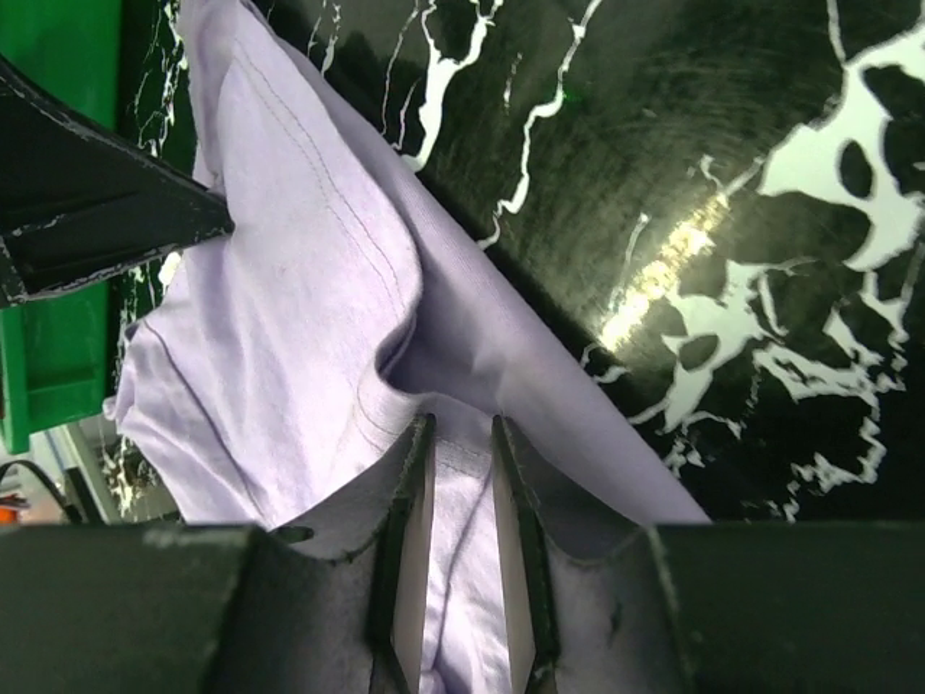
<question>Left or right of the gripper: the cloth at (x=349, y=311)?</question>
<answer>left</answer>
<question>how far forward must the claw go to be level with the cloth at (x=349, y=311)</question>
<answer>4.6 cm</answer>
